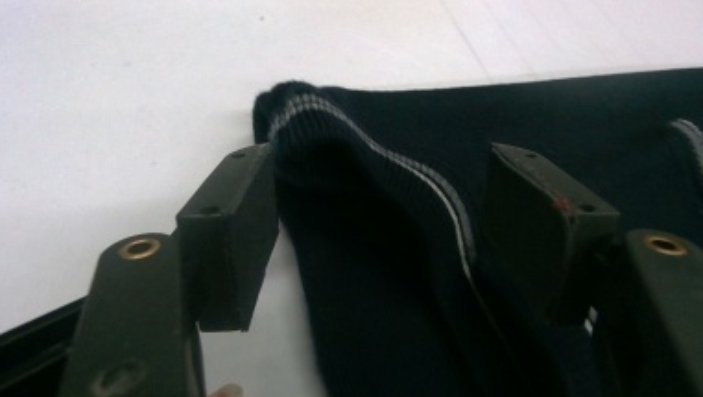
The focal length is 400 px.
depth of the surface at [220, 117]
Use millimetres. It's roughly 166 millimetres from the lens.
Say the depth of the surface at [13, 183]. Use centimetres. 13.6 centimetres.
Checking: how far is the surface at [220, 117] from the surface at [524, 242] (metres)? They're about 0.128 metres apart.
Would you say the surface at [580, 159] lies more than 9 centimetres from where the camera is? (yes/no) Yes
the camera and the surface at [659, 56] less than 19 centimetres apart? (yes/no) No
